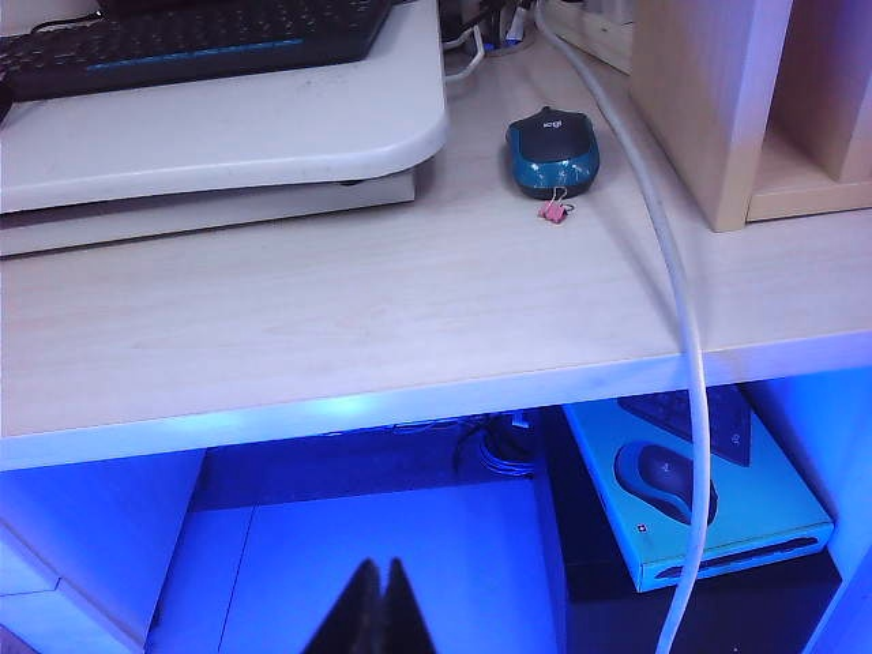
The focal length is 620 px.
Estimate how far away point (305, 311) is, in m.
0.341
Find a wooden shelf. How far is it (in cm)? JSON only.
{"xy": [722, 96], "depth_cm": 31.4}
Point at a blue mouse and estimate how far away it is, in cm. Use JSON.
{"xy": [555, 151], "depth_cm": 38.1}
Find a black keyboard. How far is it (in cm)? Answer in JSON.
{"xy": [179, 41], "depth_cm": 48.5}
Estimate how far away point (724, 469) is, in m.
0.524
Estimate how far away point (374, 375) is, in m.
0.299
